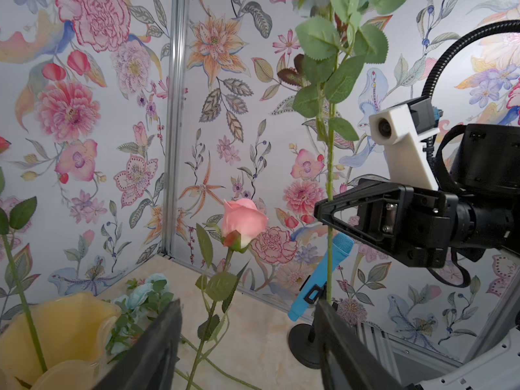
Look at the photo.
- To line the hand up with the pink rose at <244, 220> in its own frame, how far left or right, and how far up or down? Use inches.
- 0.2 inches to the left; 2.1 inches down.
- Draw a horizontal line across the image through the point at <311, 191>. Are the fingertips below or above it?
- Below.
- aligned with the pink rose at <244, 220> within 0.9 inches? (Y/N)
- N.
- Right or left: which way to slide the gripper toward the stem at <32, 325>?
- Left.
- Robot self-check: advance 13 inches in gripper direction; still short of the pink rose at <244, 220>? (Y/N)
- N.
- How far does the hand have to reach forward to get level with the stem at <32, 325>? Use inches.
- 5.4 inches.
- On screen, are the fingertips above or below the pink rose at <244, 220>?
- Below.
